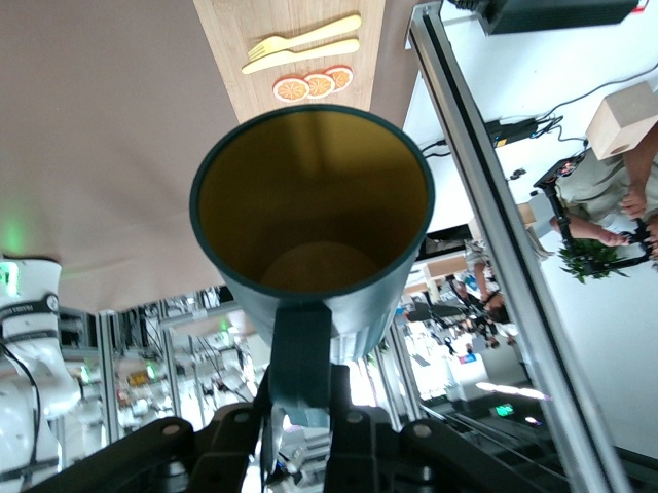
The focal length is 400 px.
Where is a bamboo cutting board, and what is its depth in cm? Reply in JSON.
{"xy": [233, 25], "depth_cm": 50.0}
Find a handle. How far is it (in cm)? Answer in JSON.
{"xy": [351, 23], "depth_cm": 53.4}
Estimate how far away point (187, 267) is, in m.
1.39
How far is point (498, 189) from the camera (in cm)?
49.5
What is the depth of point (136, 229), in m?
1.01
